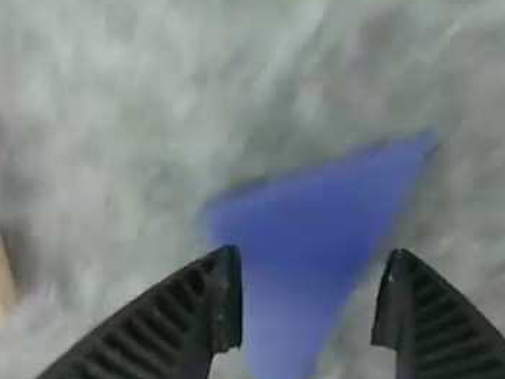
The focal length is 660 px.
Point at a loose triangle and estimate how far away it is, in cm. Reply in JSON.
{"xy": [313, 211], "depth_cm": 13.5}
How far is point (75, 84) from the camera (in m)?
0.14
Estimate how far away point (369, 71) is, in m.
0.13
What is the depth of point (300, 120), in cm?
13.5
